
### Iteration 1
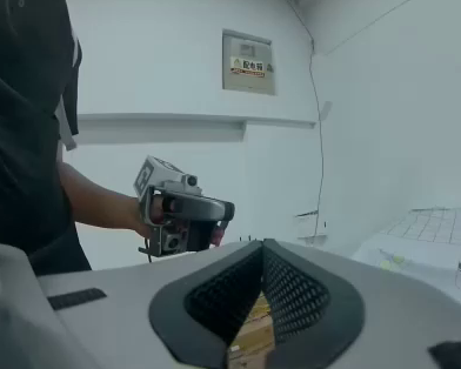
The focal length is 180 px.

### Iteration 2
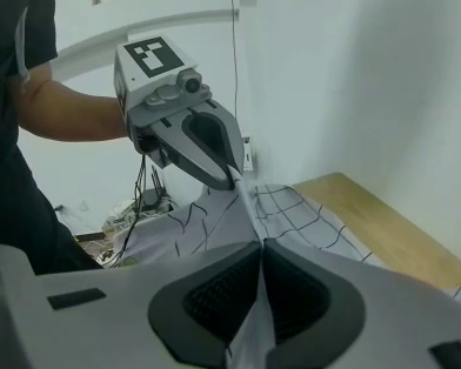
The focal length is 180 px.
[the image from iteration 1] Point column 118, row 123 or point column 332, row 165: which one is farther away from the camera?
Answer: Point column 332, row 165, it's more distant.
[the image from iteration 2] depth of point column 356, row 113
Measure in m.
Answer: That's 0.35 m.
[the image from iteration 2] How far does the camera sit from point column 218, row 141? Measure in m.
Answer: Roughly 0.21 m from the viewpoint.
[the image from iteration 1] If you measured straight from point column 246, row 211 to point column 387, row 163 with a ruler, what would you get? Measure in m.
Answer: Close to 1.12 m.
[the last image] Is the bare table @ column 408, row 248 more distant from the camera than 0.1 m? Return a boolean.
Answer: True
